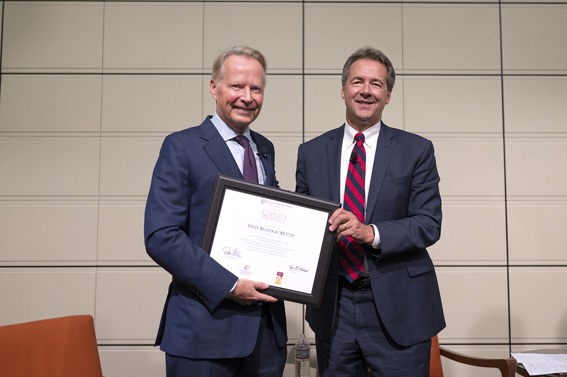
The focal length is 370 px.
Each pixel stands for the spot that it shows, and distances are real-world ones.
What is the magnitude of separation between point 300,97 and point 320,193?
1679mm

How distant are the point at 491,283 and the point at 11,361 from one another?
3.43 m

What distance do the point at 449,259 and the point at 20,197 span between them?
12.4 feet

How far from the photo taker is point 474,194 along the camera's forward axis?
3.29m

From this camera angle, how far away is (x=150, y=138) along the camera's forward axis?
130 inches

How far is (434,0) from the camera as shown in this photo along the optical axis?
338 cm

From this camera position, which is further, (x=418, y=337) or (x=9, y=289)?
(x=9, y=289)

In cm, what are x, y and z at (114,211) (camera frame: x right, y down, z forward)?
(-146, 20, 325)

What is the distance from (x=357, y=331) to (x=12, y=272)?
3.07 meters

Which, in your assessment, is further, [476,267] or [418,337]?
[476,267]

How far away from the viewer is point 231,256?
4.72 ft

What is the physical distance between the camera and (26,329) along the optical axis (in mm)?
1897

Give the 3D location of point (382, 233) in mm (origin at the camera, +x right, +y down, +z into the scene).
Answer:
(429, 193, 1625)

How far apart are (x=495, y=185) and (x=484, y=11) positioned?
157 cm

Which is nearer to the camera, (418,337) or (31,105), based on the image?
(418,337)

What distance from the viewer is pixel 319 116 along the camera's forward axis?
3309 millimetres

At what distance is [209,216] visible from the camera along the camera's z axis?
1411 mm

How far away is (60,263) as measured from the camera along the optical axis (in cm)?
323

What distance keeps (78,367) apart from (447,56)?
3618 millimetres

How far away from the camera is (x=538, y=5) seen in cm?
340

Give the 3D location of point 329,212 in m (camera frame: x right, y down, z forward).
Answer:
(0.19, 0.10, 1.55)
